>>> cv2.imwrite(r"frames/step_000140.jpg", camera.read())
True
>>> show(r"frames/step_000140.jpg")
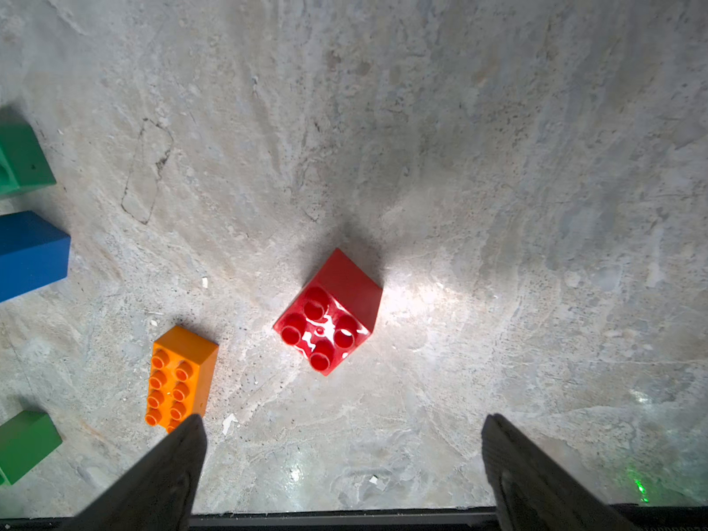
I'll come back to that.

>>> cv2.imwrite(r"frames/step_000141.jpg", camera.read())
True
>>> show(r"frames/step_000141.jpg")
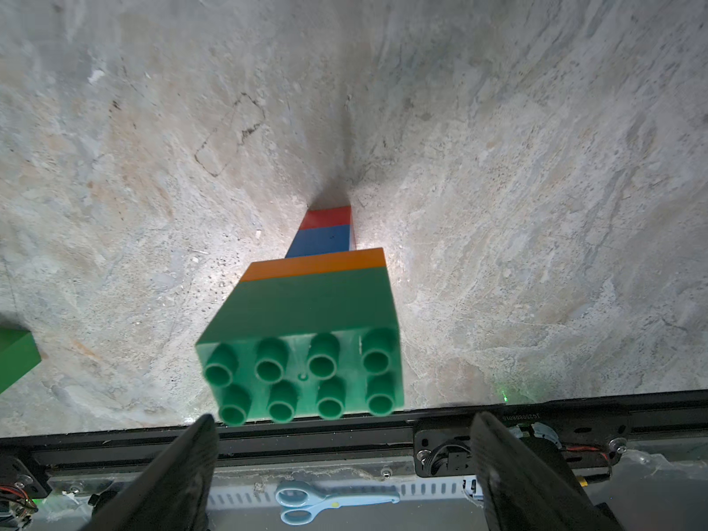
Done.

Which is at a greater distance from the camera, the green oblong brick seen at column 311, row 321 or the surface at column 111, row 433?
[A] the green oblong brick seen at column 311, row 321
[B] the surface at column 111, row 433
[B]
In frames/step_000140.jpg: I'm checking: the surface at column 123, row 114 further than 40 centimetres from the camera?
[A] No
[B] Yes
[A]
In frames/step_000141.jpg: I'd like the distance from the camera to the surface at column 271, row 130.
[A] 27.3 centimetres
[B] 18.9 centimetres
[B]
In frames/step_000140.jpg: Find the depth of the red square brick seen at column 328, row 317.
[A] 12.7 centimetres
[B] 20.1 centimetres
[A]
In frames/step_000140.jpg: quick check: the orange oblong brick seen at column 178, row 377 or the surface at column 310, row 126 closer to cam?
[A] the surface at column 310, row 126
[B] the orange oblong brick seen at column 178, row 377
[A]
